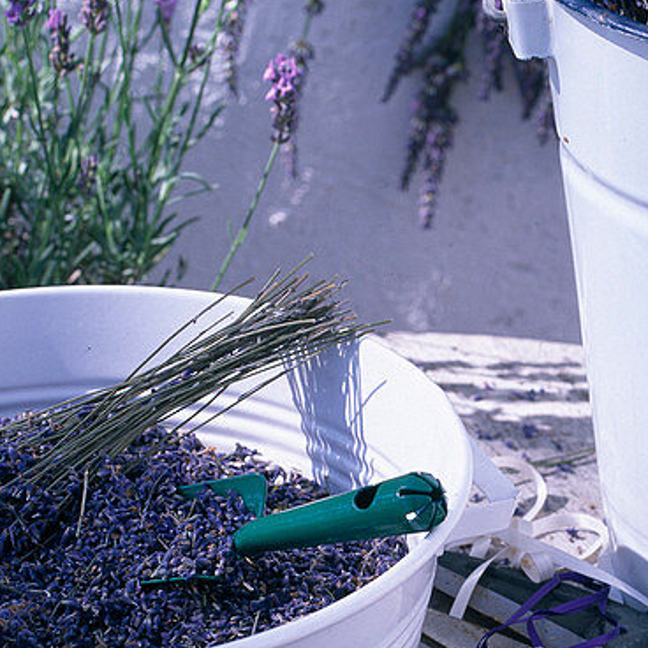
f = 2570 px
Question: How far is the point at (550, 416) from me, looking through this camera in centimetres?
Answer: The point at (550, 416) sits 131.4 centimeters from the camera.

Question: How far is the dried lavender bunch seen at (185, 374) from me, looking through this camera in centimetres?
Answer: The dried lavender bunch seen at (185, 374) sits 110.0 centimeters from the camera.

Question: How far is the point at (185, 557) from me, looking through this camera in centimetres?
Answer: The point at (185, 557) sits 99.9 centimeters from the camera.

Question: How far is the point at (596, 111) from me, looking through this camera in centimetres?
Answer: The point at (596, 111) sits 106.0 centimeters from the camera.

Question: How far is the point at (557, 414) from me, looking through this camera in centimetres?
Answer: The point at (557, 414) sits 131.8 centimeters from the camera.

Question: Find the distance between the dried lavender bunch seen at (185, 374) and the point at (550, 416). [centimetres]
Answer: The distance from the dried lavender bunch seen at (185, 374) to the point at (550, 416) is 26.8 centimeters.

